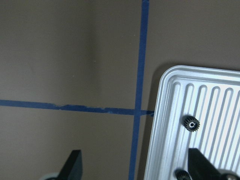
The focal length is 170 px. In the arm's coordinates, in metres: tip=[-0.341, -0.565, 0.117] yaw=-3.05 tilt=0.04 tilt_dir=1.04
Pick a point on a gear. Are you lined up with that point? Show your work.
Gear: pixel (191, 124)
Spot straight below the gripper: (130, 115)
Error right in the picture ≈ 0.096 m
Error up in the picture ≈ -0.013 m
Picture right, in the arm's axes = (cos(yaw), sin(yaw)) = (cos(-3.05), sin(-3.05)) = (-0.996, -0.091)
Picture up, in the arm's axes = (-sin(yaw), cos(yaw)) = (0.091, -0.996)
Move = error right × picture right + error up × picture up = 0.096 × (-0.996, -0.091) + (-0.013) × (0.091, -0.996) = (-0.097, 0.004) m
Target = tip + move = (-0.341, -0.565) + (-0.097, 0.004) = (-0.438, -0.561) m
Length of the move = √((-0.097)² + 0.004²) = 0.097 m
Lined up (within 0.02 m)? 0.097 ≥ 0.02, so no
